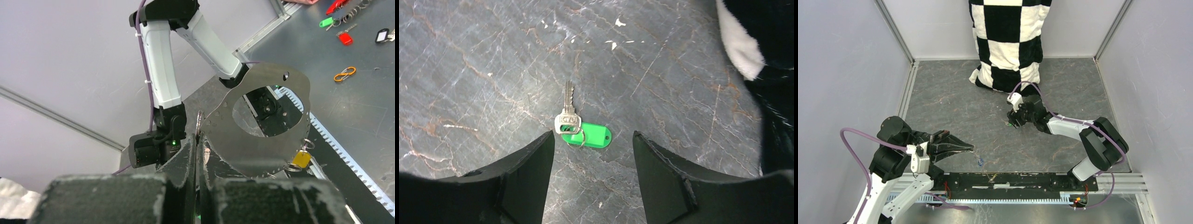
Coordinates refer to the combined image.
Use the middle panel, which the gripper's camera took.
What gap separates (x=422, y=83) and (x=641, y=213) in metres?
0.251

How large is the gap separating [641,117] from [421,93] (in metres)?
0.219

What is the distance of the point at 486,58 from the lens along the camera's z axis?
0.660 ft

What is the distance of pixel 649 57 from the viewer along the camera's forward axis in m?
0.206

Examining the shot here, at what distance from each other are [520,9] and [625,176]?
199mm

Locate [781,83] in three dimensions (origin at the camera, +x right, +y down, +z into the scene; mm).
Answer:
(157, -25, 169)

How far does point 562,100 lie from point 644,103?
82mm

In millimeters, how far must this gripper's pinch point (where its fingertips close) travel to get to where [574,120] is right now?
53

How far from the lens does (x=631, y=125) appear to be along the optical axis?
0.201 meters

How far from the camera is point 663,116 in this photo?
20.3cm

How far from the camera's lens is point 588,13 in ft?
0.681

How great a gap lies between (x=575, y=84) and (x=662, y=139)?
0.337 ft

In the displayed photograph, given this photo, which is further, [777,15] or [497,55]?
[497,55]

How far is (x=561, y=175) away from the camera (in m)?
0.196

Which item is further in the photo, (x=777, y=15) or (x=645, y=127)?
(x=645, y=127)

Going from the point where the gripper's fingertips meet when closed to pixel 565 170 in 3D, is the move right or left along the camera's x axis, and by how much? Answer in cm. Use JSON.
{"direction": "left", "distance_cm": 2.7}

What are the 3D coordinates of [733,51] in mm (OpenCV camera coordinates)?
(126, -56, 182)

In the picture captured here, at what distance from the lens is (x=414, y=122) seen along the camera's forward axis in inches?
7.67

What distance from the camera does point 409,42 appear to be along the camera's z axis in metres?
0.200

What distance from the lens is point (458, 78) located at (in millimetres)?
199

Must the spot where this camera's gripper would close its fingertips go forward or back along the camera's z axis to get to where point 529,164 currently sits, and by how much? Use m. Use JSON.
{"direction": "back", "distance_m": 0.057}

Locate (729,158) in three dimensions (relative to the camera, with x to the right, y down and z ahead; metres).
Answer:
(0.135, 0.047, 0.202)

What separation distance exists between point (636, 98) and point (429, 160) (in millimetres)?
211

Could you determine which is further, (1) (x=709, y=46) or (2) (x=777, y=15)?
(1) (x=709, y=46)

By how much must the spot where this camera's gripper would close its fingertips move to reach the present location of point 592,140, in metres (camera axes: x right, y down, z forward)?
(-0.001, 0.010, 0.045)

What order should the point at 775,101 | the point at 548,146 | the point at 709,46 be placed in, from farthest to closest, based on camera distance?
the point at 709,46 > the point at 775,101 > the point at 548,146

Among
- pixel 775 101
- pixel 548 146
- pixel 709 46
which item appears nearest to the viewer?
pixel 548 146
